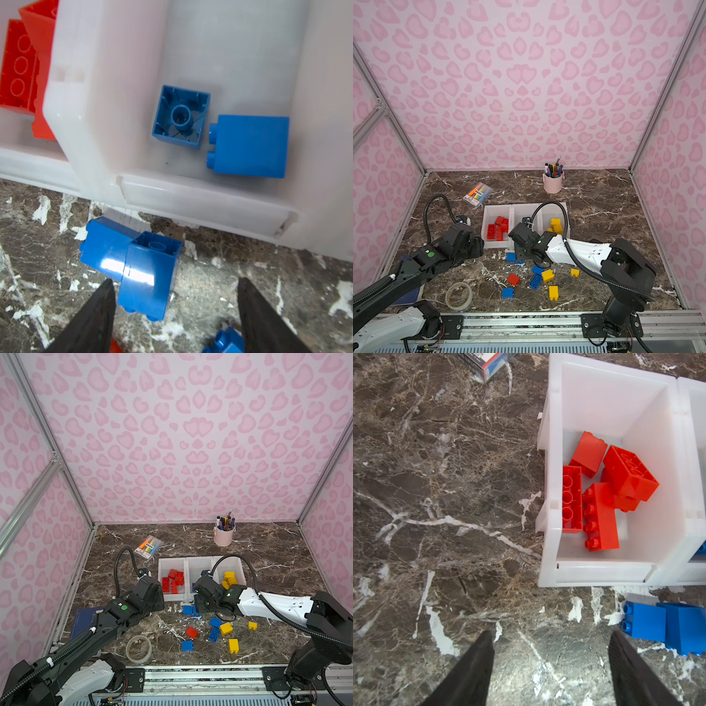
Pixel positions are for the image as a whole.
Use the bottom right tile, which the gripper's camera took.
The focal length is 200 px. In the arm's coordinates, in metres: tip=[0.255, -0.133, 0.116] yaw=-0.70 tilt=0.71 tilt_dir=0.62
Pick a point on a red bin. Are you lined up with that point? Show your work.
Red bin: pixel (595, 572)
Where the gripper would land if it went straight down: (525, 608)
Offset right in the picture ~ 0.057 m
Offset up in the picture ~ 0.033 m
Picture right, in the arm's axes = (cos(yaw), sin(yaw)) = (cos(-0.70), sin(-0.70)) = (0.765, -0.644)
Picture up, in the arm's axes = (-sin(yaw), cos(yaw)) = (0.644, 0.765)
Move = offset right * picture right + offset up * picture up = 0.057 * (0.765, -0.644) + 0.033 * (0.644, 0.765) = (0.065, -0.011) m
Goal = tip + move = (0.255, -0.133) + (0.065, -0.011) = (0.320, -0.144) m
Length of the move = sqrt(0.065**2 + (-0.011)**2) = 0.066 m
Lined up (within 0.02 m)? 0.066 >= 0.02, so no
